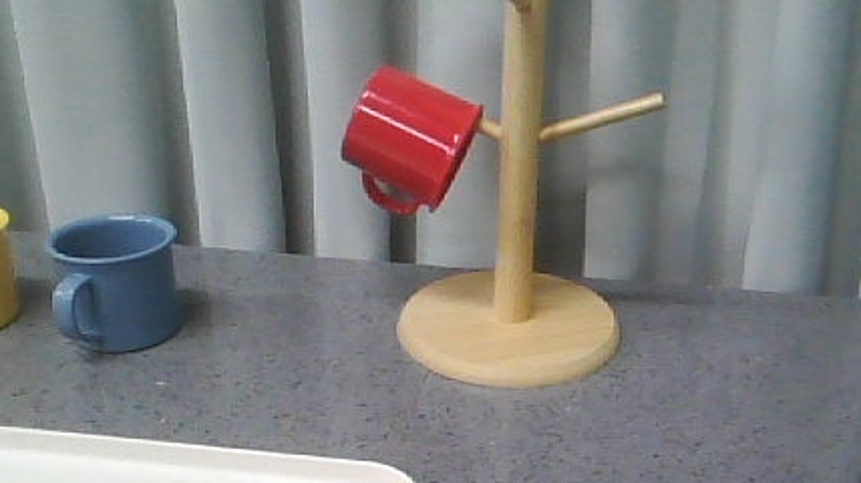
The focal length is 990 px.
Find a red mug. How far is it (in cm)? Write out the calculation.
Location: (409, 135)
Endpoints: (350, 120), (457, 168)
Span in the image = √((457 − 350)² + (168 − 120)²) = 117 px
True span ≈ 7.0 cm
Distance from the camera = focal length × true span ÷ span in the image = 990 × 7.0 ÷ 117 = 59.2 cm
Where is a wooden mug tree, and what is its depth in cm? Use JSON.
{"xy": [511, 327], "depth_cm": 65.6}
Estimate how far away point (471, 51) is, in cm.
71.6
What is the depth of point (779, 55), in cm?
67.4
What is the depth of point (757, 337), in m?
0.683
